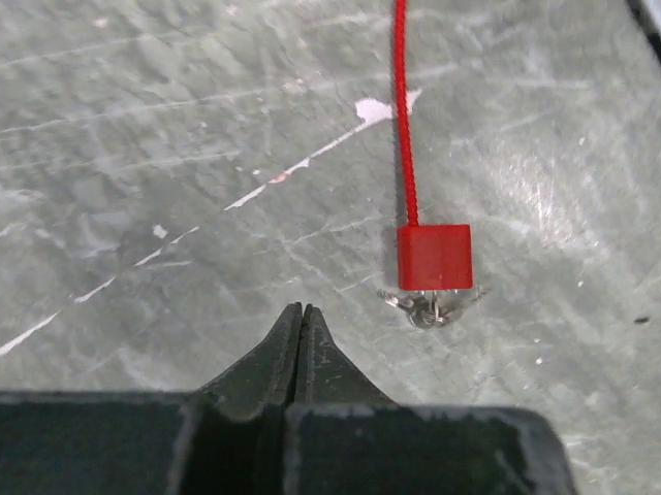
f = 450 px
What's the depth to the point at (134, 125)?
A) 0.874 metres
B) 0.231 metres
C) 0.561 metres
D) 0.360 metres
B
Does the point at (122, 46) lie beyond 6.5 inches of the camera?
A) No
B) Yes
B
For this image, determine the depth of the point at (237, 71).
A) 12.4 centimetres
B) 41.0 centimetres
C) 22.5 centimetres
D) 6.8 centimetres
C
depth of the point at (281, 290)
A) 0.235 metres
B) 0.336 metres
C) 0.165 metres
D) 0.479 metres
A
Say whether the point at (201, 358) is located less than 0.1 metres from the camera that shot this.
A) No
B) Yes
A
